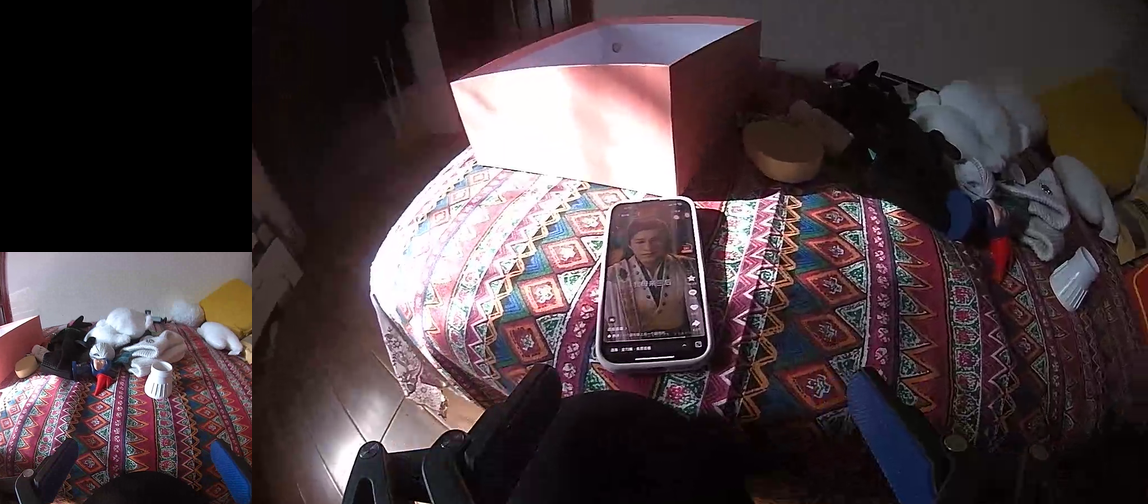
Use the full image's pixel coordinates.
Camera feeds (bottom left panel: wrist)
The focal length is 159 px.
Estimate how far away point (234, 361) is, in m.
0.488
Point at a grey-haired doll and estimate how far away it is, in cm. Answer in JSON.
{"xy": [101, 361], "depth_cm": 34.9}
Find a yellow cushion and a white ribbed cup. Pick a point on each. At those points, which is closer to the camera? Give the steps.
Yellow cushion: pixel (230, 303), depth ≈ 61.8 cm
White ribbed cup: pixel (159, 379), depth ≈ 29.9 cm
Compare the depths: 29.9 < 61.8
Closer to the camera: white ribbed cup
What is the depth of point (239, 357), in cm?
52.1
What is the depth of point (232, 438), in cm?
24.7
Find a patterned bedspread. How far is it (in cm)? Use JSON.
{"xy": [171, 427], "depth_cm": 26.2}
